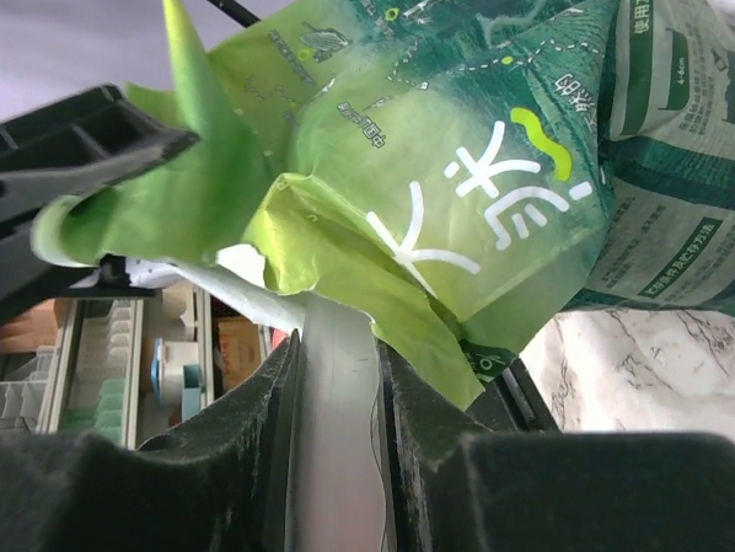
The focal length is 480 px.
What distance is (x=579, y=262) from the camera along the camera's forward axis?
0.129 m

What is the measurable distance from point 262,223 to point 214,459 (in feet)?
0.311

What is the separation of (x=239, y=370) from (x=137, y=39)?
196.5 centimetres

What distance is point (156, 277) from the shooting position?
576 millimetres

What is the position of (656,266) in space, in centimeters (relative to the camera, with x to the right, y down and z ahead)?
(10.2, -0.3, 17.0)

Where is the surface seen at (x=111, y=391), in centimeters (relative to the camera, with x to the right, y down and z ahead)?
(-112.1, 50.5, 207.3)

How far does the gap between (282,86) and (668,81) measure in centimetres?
14.5

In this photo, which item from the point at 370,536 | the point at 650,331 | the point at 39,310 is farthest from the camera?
the point at 39,310

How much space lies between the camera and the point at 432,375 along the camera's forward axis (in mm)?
125

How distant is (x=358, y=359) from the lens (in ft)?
0.407

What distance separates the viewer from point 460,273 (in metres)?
0.126

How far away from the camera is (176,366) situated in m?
2.245

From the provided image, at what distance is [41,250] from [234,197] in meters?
0.064

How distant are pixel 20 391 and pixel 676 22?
259.6cm

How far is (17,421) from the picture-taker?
1.999 metres

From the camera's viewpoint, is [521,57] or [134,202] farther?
[134,202]

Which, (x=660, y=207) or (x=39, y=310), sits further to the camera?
(x=39, y=310)

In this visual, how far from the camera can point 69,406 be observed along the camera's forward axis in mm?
2105

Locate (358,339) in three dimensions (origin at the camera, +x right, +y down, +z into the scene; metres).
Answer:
(-0.003, 0.017, 0.129)

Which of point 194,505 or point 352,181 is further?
point 352,181

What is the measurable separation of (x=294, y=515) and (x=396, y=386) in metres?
0.035

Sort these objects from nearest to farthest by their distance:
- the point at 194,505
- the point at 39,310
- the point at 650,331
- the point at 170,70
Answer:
the point at 194,505 < the point at 650,331 < the point at 170,70 < the point at 39,310

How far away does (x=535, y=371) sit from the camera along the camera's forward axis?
315mm
